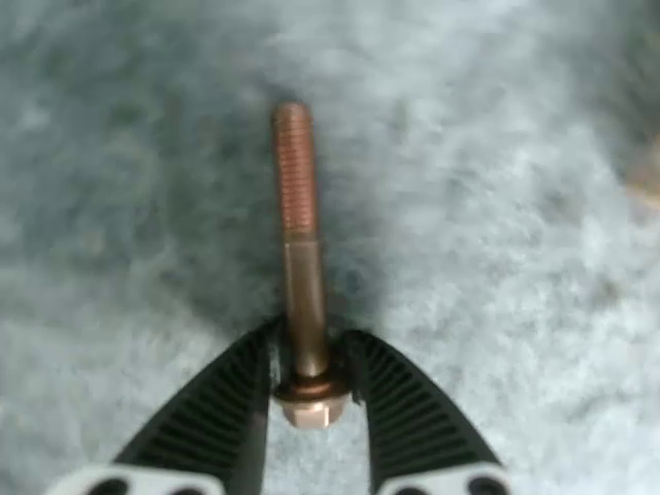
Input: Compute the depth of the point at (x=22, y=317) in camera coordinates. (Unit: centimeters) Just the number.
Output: 11.9
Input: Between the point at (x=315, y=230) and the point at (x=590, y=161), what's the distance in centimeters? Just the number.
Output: 6.5
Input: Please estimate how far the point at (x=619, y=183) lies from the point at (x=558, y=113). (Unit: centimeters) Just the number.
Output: 2.2
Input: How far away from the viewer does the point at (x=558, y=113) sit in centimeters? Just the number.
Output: 10.4
